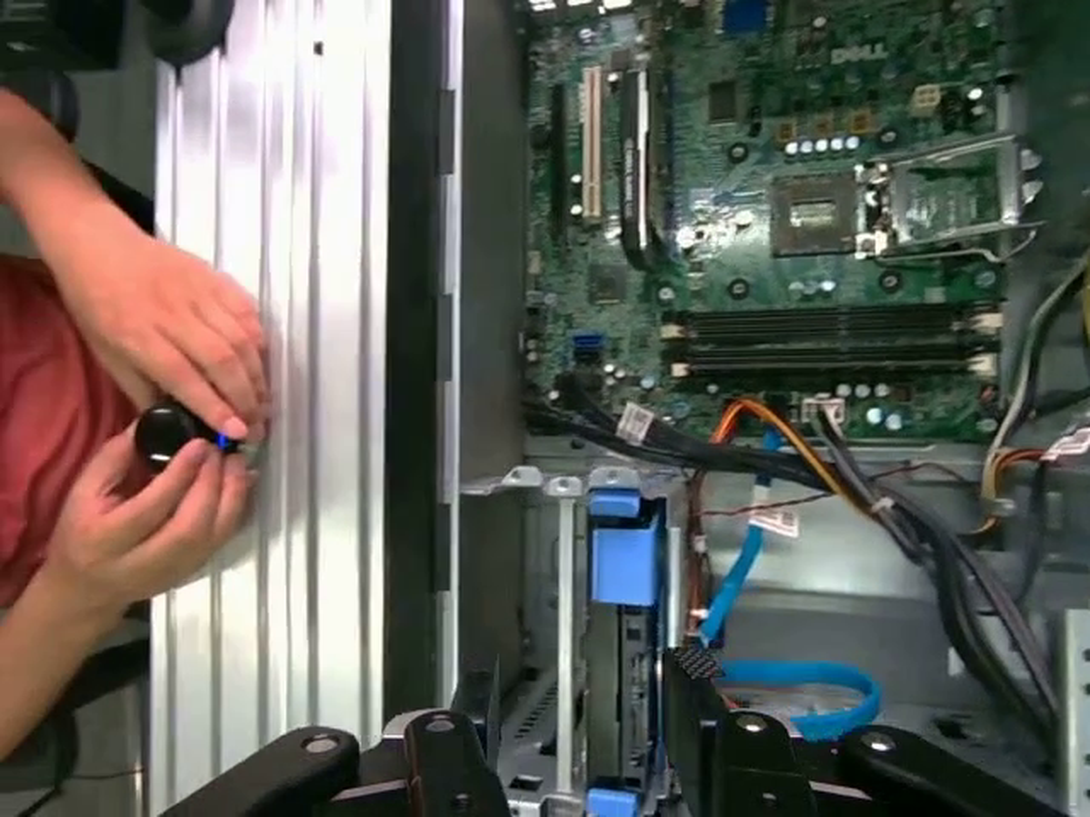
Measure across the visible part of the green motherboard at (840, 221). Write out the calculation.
True size: about 24.4 cm
Edges: (530, 221), (1015, 221)
Apparent size = 1015 - 530 = 485 px
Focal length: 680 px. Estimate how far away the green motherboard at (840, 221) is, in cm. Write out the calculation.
Distance from the camera = focal length * true size / apparent size = 680 * 24.4 / 485 = 34.2 cm
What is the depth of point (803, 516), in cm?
37.1
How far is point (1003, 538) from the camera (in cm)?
30.3
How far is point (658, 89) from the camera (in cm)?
33.2
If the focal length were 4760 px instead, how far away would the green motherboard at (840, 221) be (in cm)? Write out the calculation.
Distance from the camera = focal length * true size / apparent size = 4760 * 24.4 / 485 = 239.5 cm
